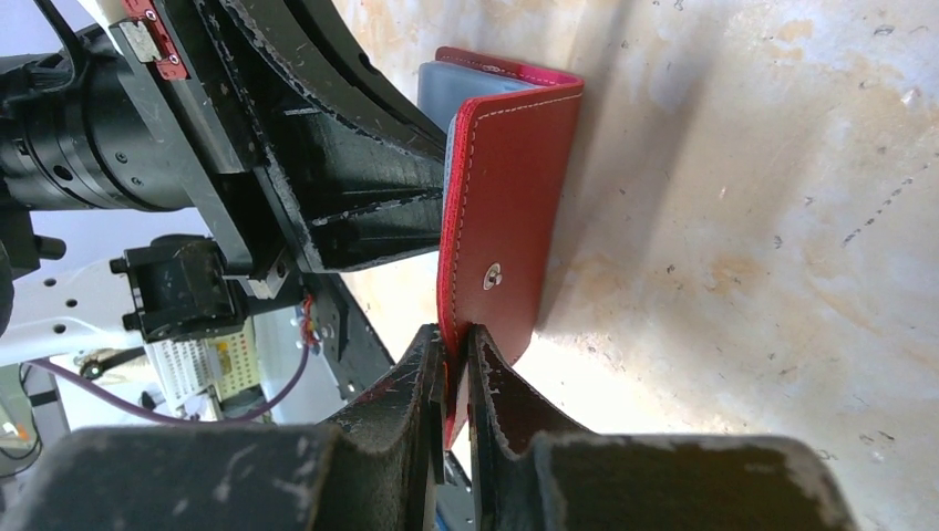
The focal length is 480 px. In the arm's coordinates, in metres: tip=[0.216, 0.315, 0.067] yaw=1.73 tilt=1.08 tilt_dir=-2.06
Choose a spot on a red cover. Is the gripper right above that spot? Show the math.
Red cover: at (513, 133)
Spot straight below the gripper: (520, 316)
Gap right in the image ≈ 0.019 m
Gap up in the image ≈ 0.061 m
Image right, in the arm's axes = (cos(yaw), sin(yaw)) = (cos(1.73), sin(1.73)) = (-0.159, 0.987)
Image up, in the arm's axes = (-sin(yaw), cos(yaw)) = (-0.987, -0.159)
Move = gap right × image right + gap up × image up = 0.019 × (-0.159, 0.987) + 0.061 × (-0.987, -0.159) = (-0.063, 0.009) m
Target = tip + move = (0.216, 0.315) + (-0.063, 0.009) = (0.153, 0.324) m
Length of the move = √((-0.063)² + 0.009²) = 0.064 m
Lined up (within 0.02 m)? 0.064 ≥ 0.02, so no
